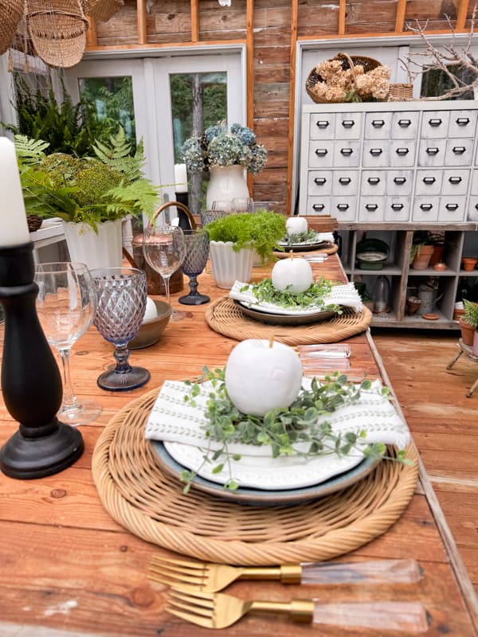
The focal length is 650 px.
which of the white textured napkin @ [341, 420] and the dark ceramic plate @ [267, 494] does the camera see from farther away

The white textured napkin

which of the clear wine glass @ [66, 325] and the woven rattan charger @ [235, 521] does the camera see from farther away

The clear wine glass

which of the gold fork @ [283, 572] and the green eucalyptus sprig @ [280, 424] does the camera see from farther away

The green eucalyptus sprig

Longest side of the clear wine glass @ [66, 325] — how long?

~20.4 cm

